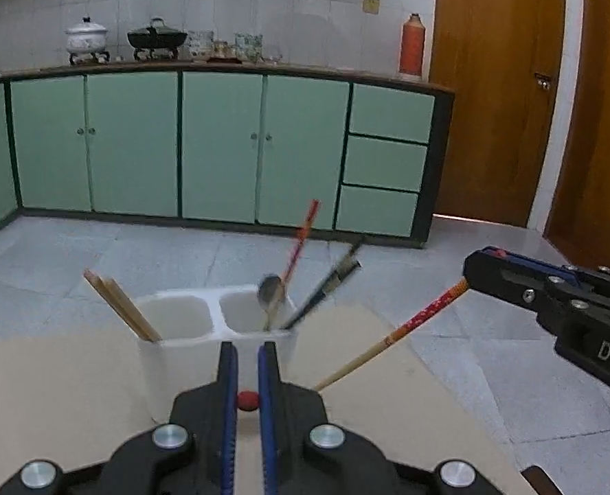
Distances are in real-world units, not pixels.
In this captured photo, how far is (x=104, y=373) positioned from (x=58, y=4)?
99.83 inches

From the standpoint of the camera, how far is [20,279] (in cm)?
141.4

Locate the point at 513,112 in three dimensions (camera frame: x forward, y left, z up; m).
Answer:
(2.280, -1.304, 0.815)

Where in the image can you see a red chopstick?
[303, 237]

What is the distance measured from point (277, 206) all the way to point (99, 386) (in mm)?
1583

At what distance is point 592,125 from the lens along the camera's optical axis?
2.109 m

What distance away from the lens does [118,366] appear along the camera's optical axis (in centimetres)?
45.3

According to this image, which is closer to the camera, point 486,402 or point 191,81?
point 486,402

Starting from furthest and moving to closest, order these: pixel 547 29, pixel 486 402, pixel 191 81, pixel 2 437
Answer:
1. pixel 547 29
2. pixel 191 81
3. pixel 486 402
4. pixel 2 437

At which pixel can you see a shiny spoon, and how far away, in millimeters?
[273, 292], 417 millimeters

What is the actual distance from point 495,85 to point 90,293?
2.391 meters

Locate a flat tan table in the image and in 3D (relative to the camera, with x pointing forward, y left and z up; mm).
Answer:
(38, 422), at (352, 275, -187)

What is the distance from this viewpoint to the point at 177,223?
2.000 meters

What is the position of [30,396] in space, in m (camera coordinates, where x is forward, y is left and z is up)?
(0.380, 0.304, -0.170)

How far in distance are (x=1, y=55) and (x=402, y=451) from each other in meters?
3.017

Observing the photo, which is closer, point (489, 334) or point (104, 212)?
point (489, 334)

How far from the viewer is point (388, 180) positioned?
1897 millimetres

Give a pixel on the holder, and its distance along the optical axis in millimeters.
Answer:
(176, 353), 342 millimeters

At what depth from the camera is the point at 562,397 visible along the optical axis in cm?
118.2

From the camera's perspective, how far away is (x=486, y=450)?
400mm

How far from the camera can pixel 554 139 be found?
2.309 m
